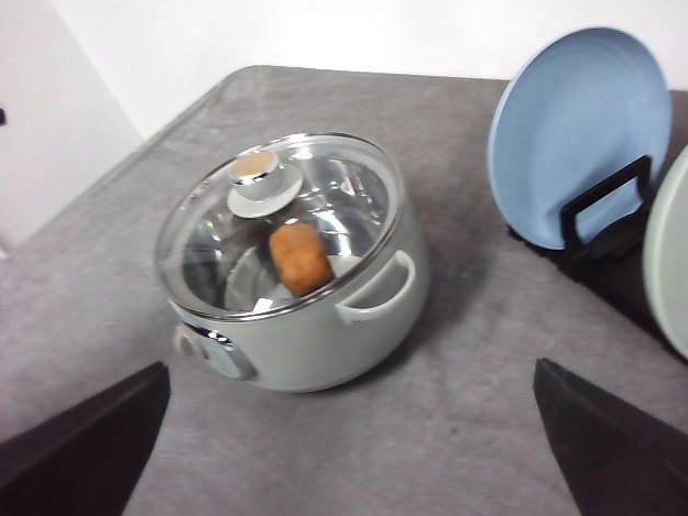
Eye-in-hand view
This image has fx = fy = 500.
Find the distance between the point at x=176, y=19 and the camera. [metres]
1.103 metres
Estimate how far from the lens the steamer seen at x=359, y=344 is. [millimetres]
413 millimetres
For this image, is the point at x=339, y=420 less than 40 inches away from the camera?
yes
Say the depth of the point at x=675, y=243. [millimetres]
330 millimetres
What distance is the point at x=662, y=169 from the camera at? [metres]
0.540 metres
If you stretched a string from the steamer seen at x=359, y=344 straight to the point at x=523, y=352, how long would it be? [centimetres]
15.1 centimetres
